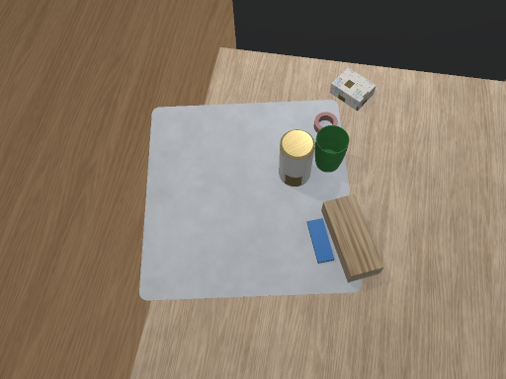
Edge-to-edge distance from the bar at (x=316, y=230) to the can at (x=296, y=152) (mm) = 80
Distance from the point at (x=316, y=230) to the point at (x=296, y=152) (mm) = 164
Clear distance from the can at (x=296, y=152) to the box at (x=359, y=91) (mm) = 179
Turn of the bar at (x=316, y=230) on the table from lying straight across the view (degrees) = 79
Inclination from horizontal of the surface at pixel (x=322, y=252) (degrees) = 0
